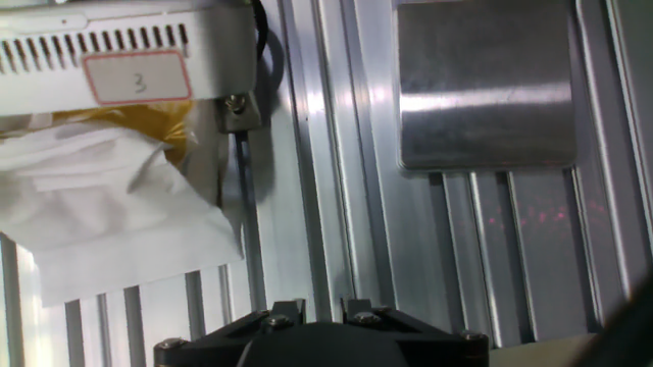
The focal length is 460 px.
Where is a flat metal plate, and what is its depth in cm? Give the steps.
Location: (485, 87)
Opposite edges: (401, 85), (571, 81)
Size in the image = sqrt((571 - 401)^2 + (85 - 81)^2) = 170 px
Actual size: about 9.5 cm
Distance from the camera = focal length * actual size / size in the image = 460 * 9.5 / 170 = 25.7 cm
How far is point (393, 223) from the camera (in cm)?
28.2
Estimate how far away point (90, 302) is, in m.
0.29
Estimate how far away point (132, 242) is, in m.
0.29
